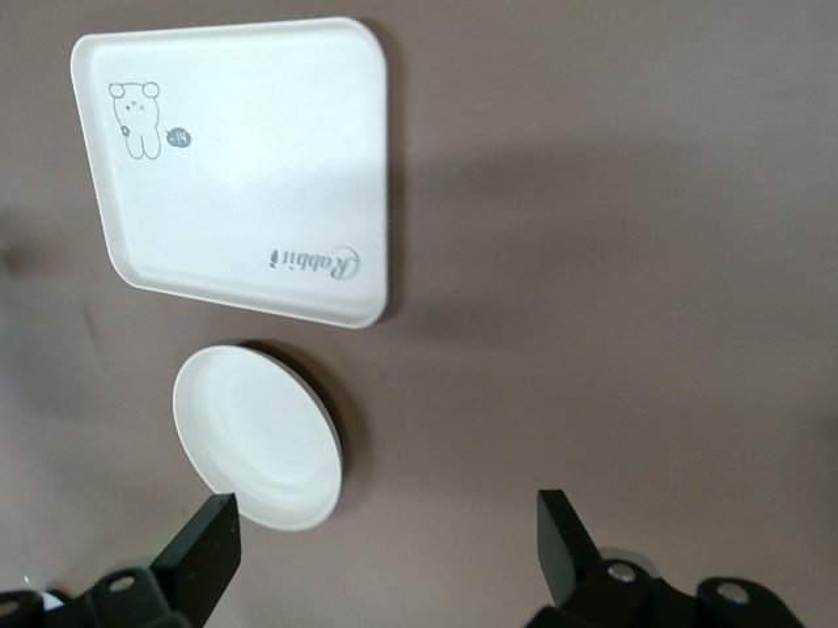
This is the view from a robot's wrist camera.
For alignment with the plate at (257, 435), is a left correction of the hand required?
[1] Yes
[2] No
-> 1
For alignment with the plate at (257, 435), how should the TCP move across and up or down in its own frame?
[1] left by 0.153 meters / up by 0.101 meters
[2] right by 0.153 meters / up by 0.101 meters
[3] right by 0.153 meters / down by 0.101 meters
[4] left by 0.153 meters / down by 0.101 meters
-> 4
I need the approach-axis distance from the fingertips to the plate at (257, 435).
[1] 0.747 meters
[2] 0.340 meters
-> 2
